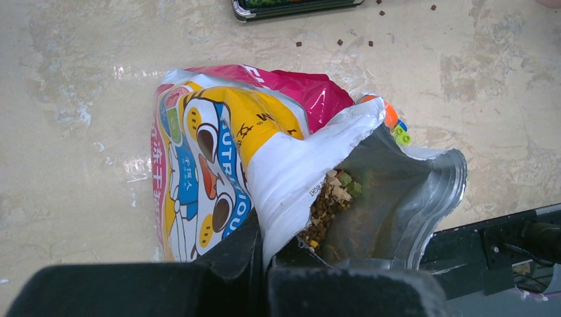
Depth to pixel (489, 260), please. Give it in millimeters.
around 486 millimeters
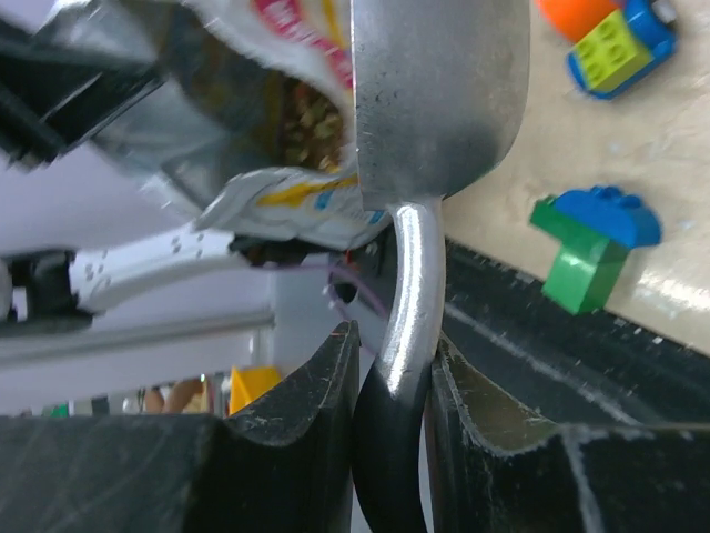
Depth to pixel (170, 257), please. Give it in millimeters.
around 562 millimeters
